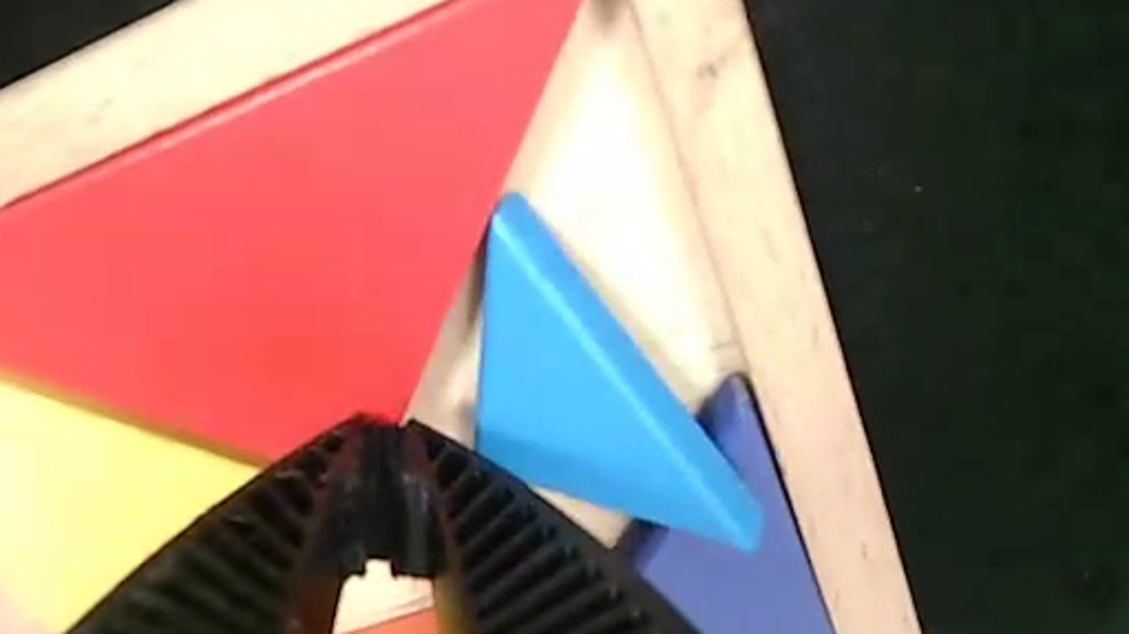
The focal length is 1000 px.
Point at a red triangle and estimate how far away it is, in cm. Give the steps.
Pixel: (239, 283)
Edges: (209, 111), (350, 413)
Apparent span = √((350 - 209)² + (413 - 111)²) = 333 px
True span ≈ 4.5 cm
Distance = focal length × true span / apparent span = 1000 × 4.5 / 333 = 13.5 cm
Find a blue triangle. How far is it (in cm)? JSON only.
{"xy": [582, 420], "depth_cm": 13.1}
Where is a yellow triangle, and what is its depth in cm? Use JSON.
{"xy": [67, 493], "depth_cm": 14.6}
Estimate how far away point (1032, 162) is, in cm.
13.0
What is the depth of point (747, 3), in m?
0.12
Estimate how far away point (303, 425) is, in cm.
13.9
